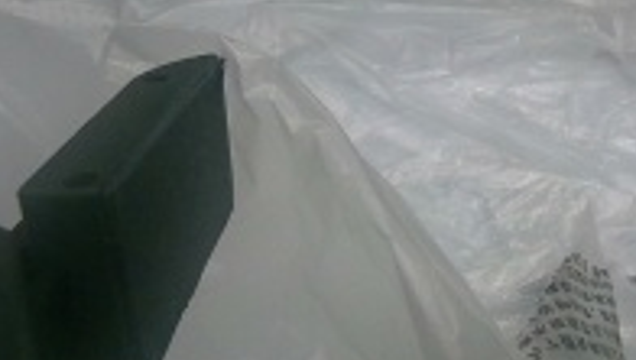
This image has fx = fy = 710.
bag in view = Yes
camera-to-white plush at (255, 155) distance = No white plush in view
